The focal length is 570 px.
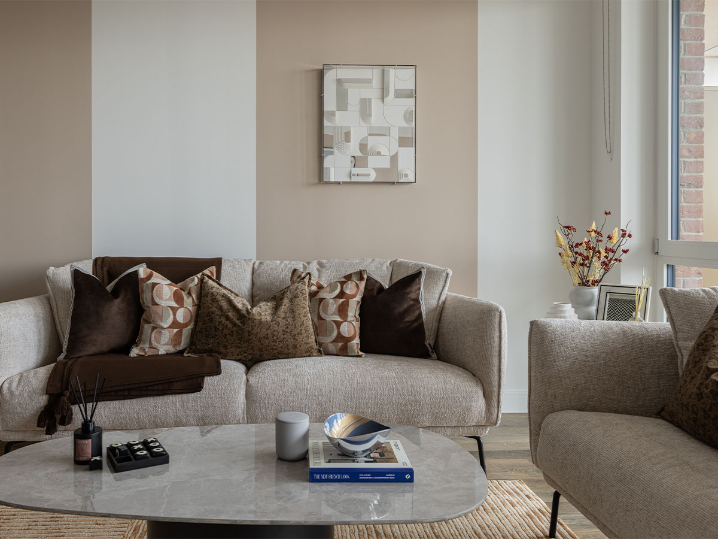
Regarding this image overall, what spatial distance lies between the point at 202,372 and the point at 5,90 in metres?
2.14

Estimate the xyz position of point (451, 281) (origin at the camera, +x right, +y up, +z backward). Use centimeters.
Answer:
(55, -7, -337)

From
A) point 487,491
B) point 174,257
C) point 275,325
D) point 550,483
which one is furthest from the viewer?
point 174,257

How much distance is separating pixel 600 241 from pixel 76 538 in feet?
8.23

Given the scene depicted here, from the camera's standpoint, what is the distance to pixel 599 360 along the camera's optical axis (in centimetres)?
181

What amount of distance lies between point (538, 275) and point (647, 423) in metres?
1.85

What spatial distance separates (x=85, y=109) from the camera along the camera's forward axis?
3178 millimetres

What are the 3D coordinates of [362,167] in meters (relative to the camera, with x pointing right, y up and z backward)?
(0.02, 0.59, -3.27)

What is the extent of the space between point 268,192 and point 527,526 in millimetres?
2175

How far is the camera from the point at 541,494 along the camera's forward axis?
2.23 metres

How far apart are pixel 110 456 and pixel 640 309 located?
2362 mm

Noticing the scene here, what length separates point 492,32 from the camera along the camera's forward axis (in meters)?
3.34

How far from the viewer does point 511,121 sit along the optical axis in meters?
3.37

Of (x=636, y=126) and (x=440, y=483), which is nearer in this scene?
(x=440, y=483)

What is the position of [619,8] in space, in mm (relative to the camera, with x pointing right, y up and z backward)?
(1437, 1437, -3135)

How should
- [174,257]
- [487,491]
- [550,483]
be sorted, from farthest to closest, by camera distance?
[174,257]
[550,483]
[487,491]

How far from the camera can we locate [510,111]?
337cm

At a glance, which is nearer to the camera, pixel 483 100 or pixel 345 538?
pixel 345 538

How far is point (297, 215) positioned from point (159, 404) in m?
1.46

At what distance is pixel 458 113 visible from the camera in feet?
11.0

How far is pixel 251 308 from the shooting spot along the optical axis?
8.40 feet

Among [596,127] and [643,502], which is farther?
[596,127]

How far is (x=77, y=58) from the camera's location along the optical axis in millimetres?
3164
